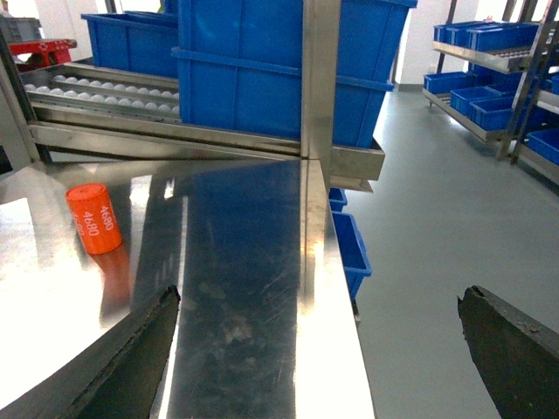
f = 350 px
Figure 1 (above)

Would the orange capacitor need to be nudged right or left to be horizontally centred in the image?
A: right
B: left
A: right
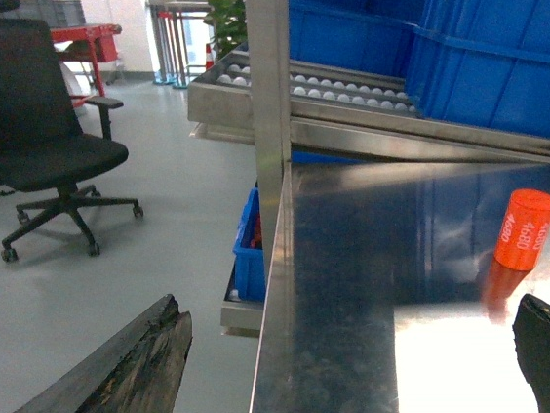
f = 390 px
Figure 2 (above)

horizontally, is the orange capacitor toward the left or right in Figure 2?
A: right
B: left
A: right
